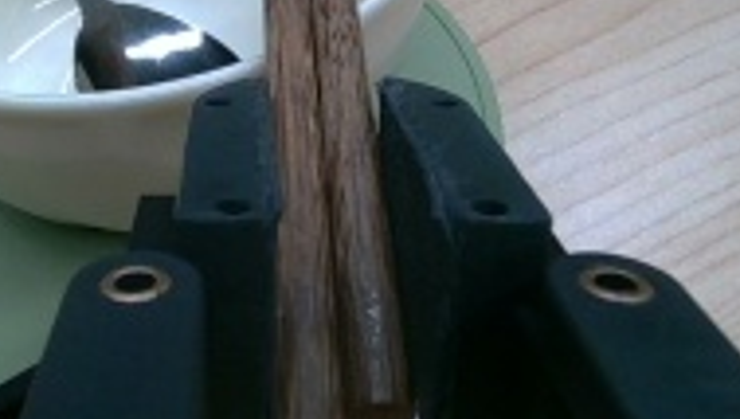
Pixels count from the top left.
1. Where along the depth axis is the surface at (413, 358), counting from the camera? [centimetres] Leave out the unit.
8.5
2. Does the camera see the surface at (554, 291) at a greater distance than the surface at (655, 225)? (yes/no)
No
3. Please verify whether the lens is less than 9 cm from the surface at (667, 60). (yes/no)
No
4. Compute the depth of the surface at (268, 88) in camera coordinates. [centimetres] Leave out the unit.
9.9
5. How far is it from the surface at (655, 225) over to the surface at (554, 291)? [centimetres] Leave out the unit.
12.6
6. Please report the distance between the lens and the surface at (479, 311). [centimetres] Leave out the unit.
7.9
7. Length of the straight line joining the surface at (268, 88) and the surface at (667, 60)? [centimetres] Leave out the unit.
15.1
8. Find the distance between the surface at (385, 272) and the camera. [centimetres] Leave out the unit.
8.8
